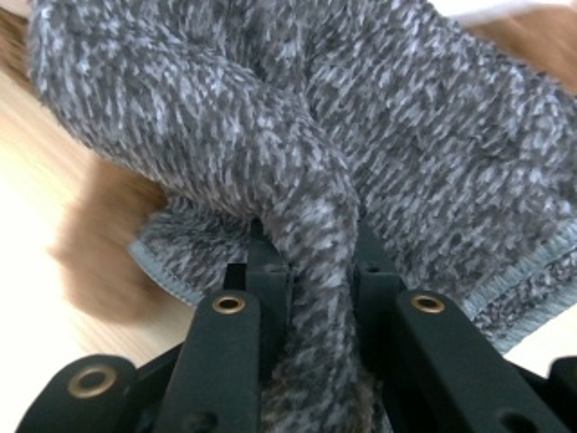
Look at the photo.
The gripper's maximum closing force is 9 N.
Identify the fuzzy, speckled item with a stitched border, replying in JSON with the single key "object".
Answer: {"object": "cloth"}
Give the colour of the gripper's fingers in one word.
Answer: Black
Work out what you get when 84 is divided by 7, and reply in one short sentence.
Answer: 84 divided by 7 is 12.
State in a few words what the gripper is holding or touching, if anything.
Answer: a fluffy grey cloth
The spot at (38, 179) nearer to the lens than the spot at (428, 49)? Return a boolean.
Answer: False
how far away is the grey knit near (314, 224) from the camera in this shot
In mm, please.
Answer: 84 mm.
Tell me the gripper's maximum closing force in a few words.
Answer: 9 N
Pick the farther one: the spot at (424, 349) or the spot at (74, 215).
Answer: The spot at (74, 215).
